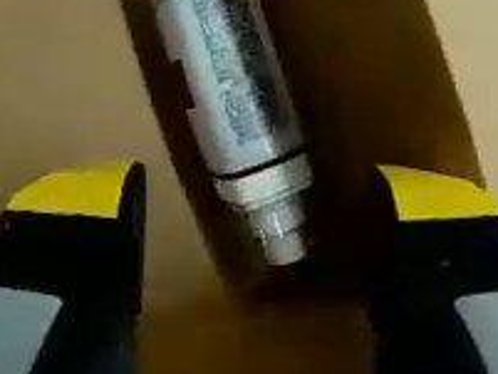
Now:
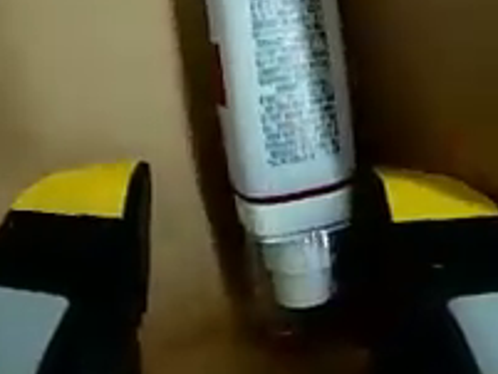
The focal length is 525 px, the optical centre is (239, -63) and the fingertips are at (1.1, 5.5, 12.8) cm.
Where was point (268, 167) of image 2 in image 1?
[237, 147]
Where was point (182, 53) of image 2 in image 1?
[143, 70]
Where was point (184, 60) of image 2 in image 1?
[147, 75]
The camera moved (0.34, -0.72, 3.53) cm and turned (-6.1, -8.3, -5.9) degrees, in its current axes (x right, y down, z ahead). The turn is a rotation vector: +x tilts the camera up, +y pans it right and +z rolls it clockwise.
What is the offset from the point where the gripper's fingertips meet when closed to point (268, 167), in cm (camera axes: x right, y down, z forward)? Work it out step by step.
Same point in image 1: (237, 147)
Lens distortion: significant, but it mostly cancels in the depth
Without the rotation = (237, 147) rotated by (6.1, 8.3, 5.9) degrees = (294, 88)
Disparity in y = 88 - 167 = -79 px
Pixels from centre = 88 - (-63) = 151 px
Depth = (focal length * move down - pixels from centre * move ahead) / disparity = (525 * (-0.72) - 151 * 3.53) / (-79) = (-378 - 533.03) / (-79) = -911.03 / (-79) = 11.5 cm
Right of the camera ~ 0.7 cm
Down from the camera ~ 5.4 cm
Offset = (right, down, depth) - fingertips = (0.7, 5.4, 11.5) - (1.1, 5.5, 12.8) = (-0.4, -0.1, -1.3) cm
Between the fingers? yes
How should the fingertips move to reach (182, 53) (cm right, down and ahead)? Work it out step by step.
Same point in image 1: (143, 70)
Lens distortion: small
Without the rotation = (143, 70) rotated by (6.1, 8.3, 5.9) degrees = (211, 4)
Disparity in y = 4 - 53 = -49 px
Pixels from centre = 4 - (-63) = 67 px
Depth = (focal length * move down - pixels from centre * move ahead) / disparity = (525 * (-0.72) - 67 * 3.53) / (-49) = (-378 - 236.51) / (-49) = -614.51 / (-49) = 12.5 cm
Right of the camera = (x - centre x) * depth / focal length = (182 - 239) * 12.5 / 525 = -1.4 cm
Down from the camera = (y - centre y) * depth / focal length = (53 - (-63)) * 12.5 / 525 = 2.8 cm
Offset = (right, down, depth) - fingertips = (-1.4, 2.8, 12.5) - (1.1, 5.5, 12.8) = (-2.5, -2.7, -0.3) cm
Between the fingers? no
